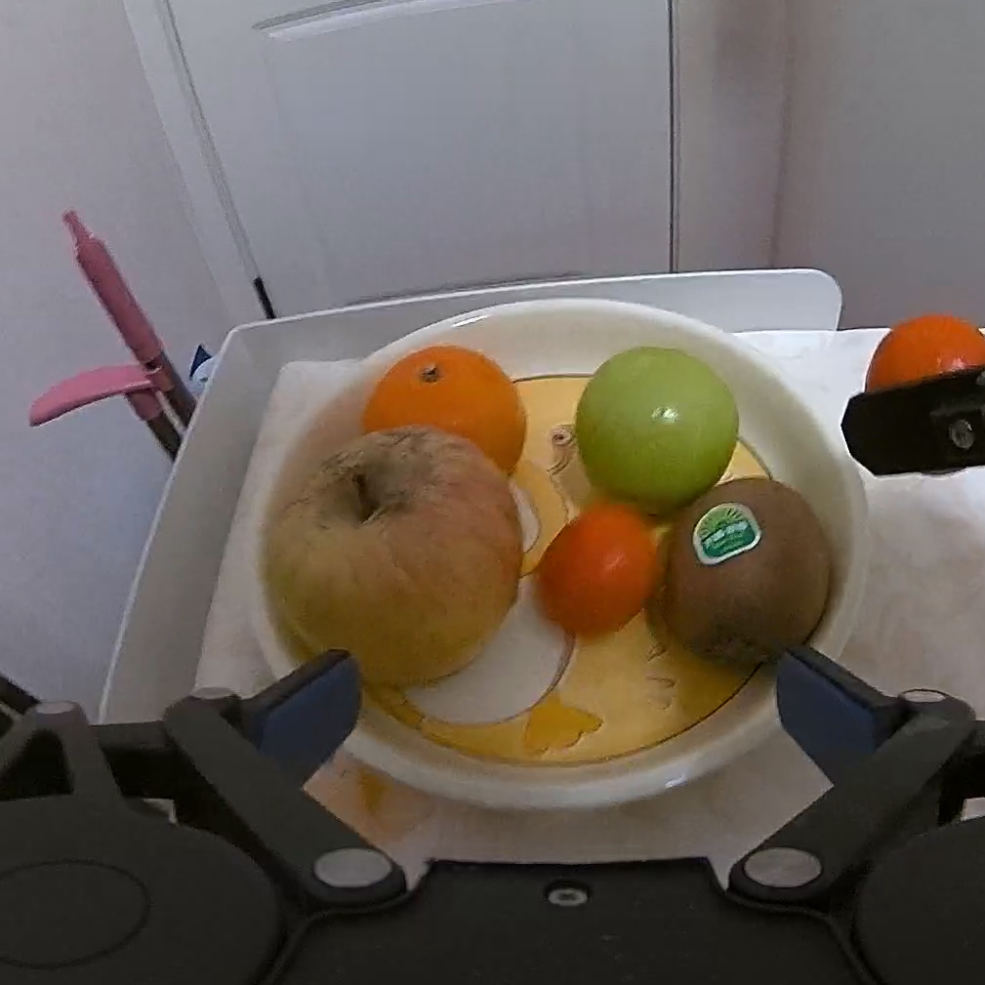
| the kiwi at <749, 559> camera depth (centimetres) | 19 |
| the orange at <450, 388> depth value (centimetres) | 24 |
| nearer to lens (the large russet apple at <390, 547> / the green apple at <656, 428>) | large russet apple |
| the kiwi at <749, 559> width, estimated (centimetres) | 5 |
